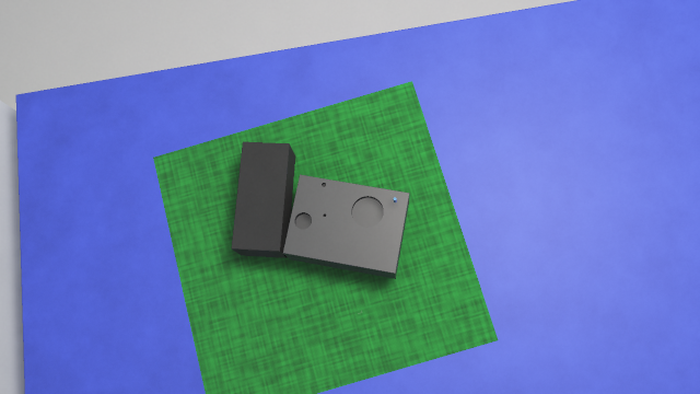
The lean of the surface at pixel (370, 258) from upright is 90°.
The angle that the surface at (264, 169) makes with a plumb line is 90°.
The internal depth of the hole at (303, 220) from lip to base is 1.0 cm.
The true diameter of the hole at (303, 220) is 2.3 cm.
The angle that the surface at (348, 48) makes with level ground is 0°.
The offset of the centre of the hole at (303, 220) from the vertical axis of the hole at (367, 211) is 8.5 cm.
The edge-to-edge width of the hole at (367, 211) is 4.2 cm.
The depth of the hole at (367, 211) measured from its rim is 0.9 cm.
